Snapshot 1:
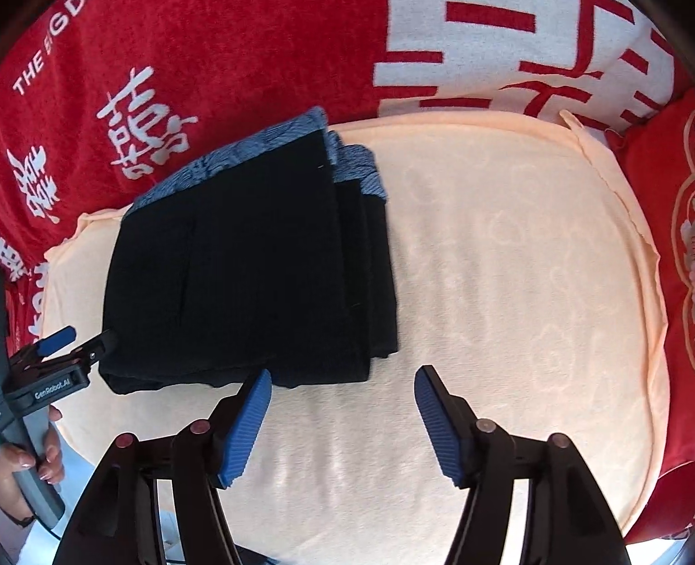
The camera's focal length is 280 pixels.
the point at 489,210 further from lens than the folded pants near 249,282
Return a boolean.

true

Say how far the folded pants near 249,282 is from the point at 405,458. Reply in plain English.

17.7 cm

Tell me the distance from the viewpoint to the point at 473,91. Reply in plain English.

Close to 20.8 cm.

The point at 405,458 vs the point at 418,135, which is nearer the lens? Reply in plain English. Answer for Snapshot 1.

That's the point at 405,458.

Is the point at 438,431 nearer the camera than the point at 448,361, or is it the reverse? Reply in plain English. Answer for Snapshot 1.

The point at 438,431.

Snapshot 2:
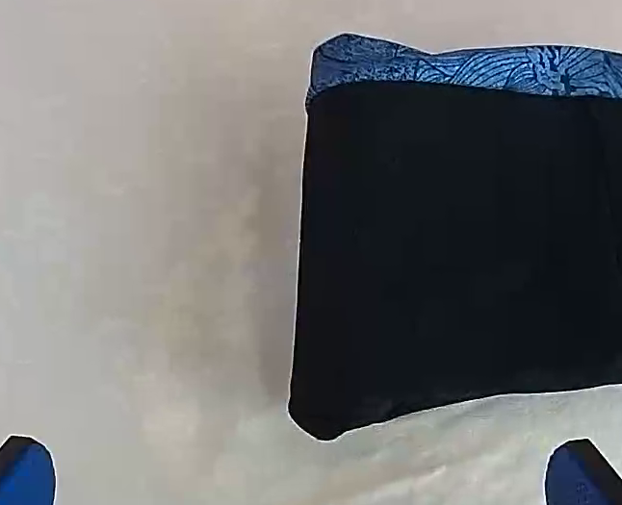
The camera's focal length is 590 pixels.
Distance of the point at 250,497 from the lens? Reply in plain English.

Looks like 34.2 cm.

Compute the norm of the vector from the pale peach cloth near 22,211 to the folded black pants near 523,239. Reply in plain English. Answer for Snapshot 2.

I'd say 32.1 cm.

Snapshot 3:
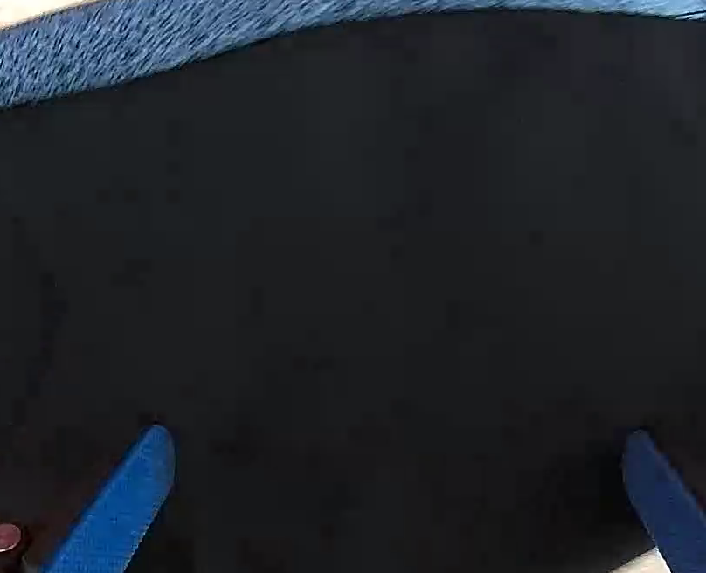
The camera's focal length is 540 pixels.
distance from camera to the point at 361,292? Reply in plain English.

Roughly 13.2 cm.

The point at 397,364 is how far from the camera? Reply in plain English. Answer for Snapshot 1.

It's 20.4 cm away.

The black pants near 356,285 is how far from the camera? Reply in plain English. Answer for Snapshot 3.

I'd say 13.3 cm.

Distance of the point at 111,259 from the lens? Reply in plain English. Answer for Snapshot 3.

Roughly 13.3 cm from the viewpoint.

